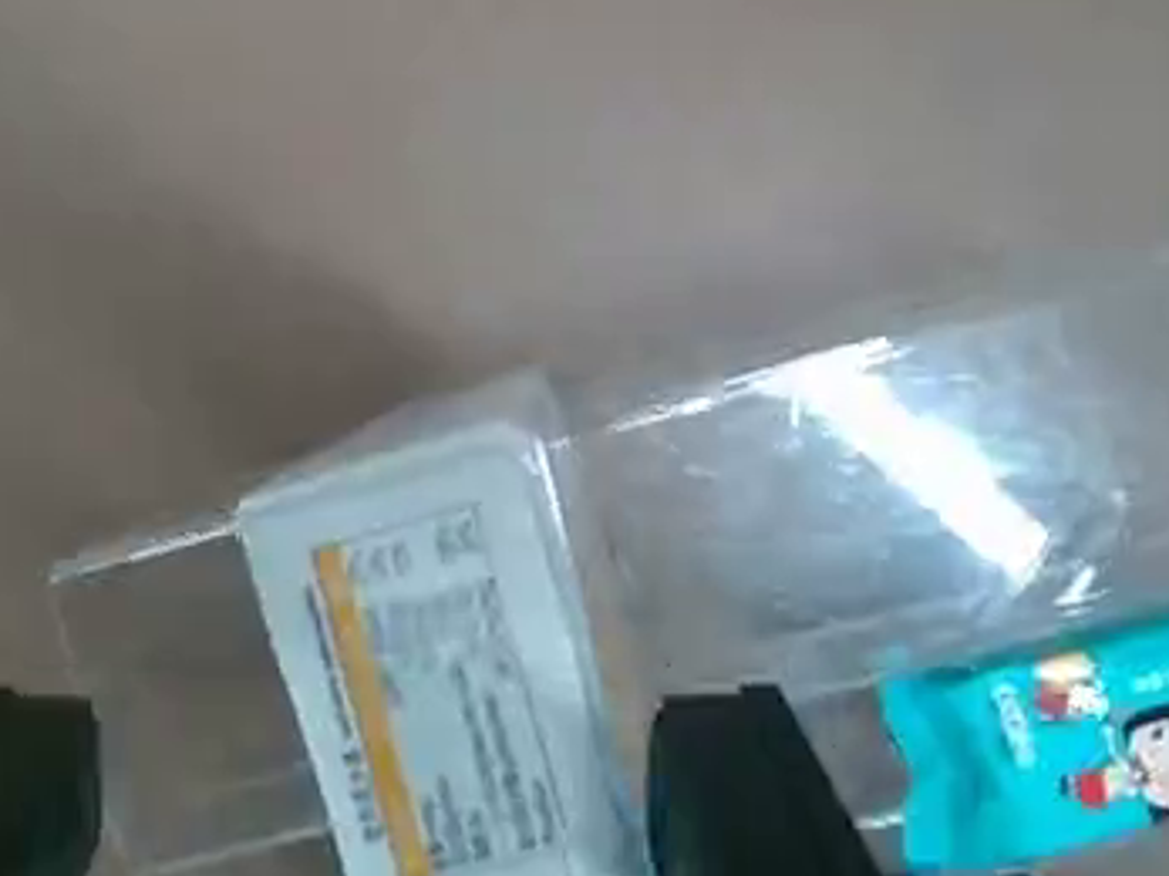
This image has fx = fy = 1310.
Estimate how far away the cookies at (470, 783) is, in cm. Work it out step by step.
Actual size: about 3.3 cm
Opposite edges: (329, 816), (611, 751)
Size in pixels = sqrt((611 - 329)^2 + (816 - 751)^2) = 289 px
Distance = focal length * actual size / size in pixels = 1310 * 3.3 / 289 = 15.0 cm
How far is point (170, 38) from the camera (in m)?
0.46
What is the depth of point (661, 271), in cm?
44.9
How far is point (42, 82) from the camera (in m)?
0.46
